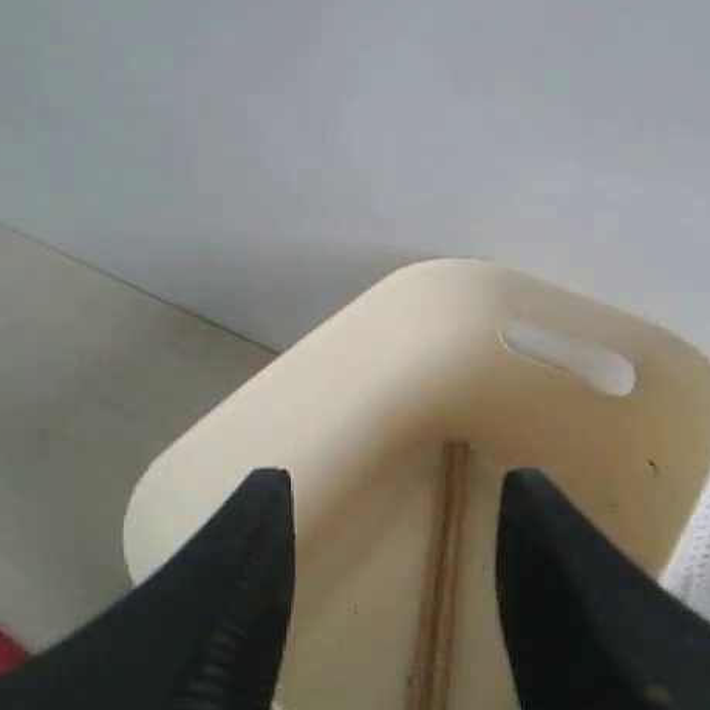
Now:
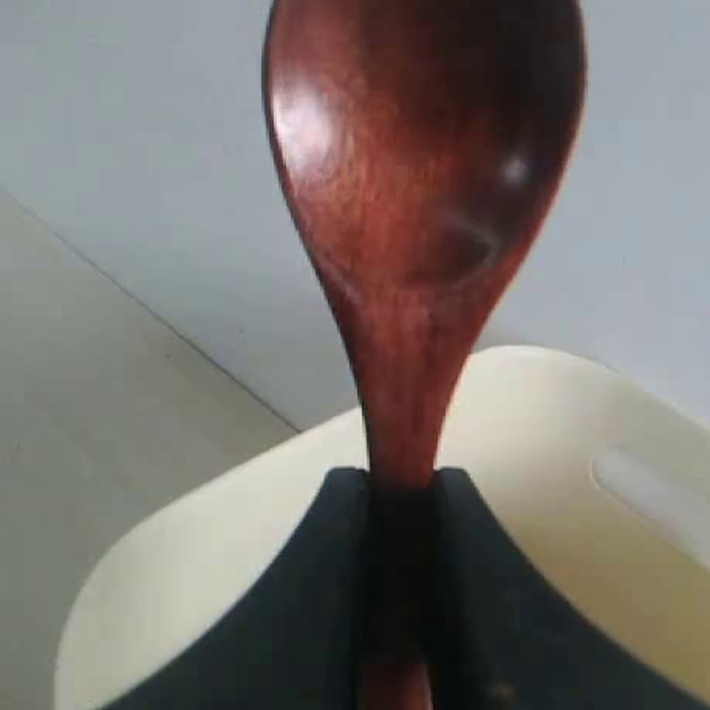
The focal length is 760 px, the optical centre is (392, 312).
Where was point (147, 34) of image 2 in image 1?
[81, 77]
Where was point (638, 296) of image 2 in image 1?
[495, 202]
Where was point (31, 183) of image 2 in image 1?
[33, 216]
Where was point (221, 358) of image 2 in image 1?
[224, 321]
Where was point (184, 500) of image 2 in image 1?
[180, 440]
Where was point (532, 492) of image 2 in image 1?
[468, 366]
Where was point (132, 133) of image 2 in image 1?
[96, 159]
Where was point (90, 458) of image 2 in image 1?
[142, 425]
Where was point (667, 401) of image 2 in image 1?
[540, 274]
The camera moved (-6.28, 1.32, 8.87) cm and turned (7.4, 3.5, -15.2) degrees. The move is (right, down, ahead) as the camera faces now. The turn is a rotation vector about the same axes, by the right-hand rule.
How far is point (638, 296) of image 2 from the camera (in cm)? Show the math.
Same point in image 1: (495, 202)
Lens distortion: small
Without the rotation = (495, 202) rotated by (-7.4, -3.5, 15.2) degrees = (460, 324)
Disparity in x = 460 - 638 = -178 px
Pixels from centre = 460 - 392 = 68 px
Depth = (focal length * move right - pixels from centre * move ahead) / disparity = (760 * (-6.28) - 68 * 8.87) / (-178) = (-4772.8 - 603.16) / (-178) = -5375.96 / (-178) = 30.2 cm
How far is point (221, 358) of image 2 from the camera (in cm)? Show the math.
Same point in image 1: (224, 321)
Lens distortion: small
Without the rotation = (224, 321) rotated by (-7.4, -3.5, 15.2) degrees = (164, 368)
Disparity in x = 164 - 221 = -57 px
Pixels from centre = 164 - 392 = -228 px
Depth = (focal length * move right - pixels from centre * move ahead) / disparity = (760 * (-6.28) - (-228) * 8.87) / (-57) = (-4772.8 - (-2022.36)) / (-57) = -2750.44 / (-57) = 48.3 cm
